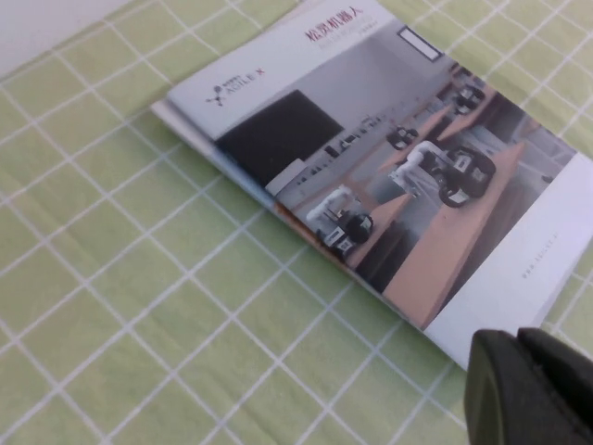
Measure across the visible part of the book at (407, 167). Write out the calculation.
Physical span: about 31.8 cm
Opposite edges: (251, 41), (560, 291)
Span in pixels = sqrt((560 - 251)^2 + (291 - 41)^2) = 397 px
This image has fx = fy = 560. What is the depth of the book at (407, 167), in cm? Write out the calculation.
Depth = focal length * physical span / span in pixels = 560 * 31.8 / 397 = 44.9 cm
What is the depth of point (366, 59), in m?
0.49
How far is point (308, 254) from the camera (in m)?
0.40
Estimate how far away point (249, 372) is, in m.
0.35
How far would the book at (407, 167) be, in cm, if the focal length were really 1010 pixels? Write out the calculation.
Depth = focal length * physical span / span in pixels = 1010 * 31.8 / 397 = 80.9 cm
